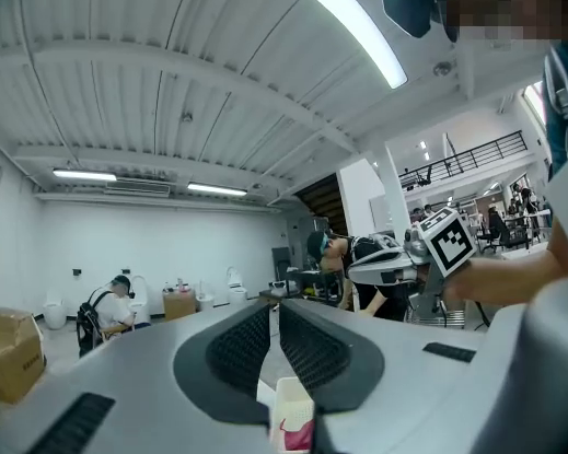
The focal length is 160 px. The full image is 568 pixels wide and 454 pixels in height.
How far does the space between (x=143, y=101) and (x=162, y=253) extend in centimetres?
319.9

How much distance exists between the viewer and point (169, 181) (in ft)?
9.80

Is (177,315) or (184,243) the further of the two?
(184,243)

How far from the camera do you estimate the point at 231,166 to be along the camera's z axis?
3005mm

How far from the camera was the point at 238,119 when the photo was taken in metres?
1.86

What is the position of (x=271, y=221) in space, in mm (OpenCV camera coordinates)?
(-403, -181, 5500)

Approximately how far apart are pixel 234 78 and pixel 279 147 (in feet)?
4.86

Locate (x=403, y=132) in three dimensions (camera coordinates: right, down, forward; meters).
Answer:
(1.806, -1.381, 1.959)

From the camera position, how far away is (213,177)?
128.53 inches

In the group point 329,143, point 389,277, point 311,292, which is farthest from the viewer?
point 311,292

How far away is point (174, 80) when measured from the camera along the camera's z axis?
42.68 inches

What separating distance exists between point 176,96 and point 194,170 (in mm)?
1376

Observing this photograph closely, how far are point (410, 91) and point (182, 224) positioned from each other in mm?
5042

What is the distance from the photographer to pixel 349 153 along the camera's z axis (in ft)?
8.77

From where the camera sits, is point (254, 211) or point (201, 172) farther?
point (254, 211)

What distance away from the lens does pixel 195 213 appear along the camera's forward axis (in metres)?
3.96

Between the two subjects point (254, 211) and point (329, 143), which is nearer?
point (329, 143)

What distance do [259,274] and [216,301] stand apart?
1490 mm

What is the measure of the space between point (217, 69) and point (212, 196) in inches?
141.87

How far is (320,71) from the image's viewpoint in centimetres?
127.3

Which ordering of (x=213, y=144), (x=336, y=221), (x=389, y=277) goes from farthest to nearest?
(x=336, y=221) > (x=213, y=144) > (x=389, y=277)

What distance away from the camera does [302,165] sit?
3.36 m

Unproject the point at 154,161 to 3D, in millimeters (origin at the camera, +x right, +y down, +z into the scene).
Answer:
(-2068, -1035, 2104)
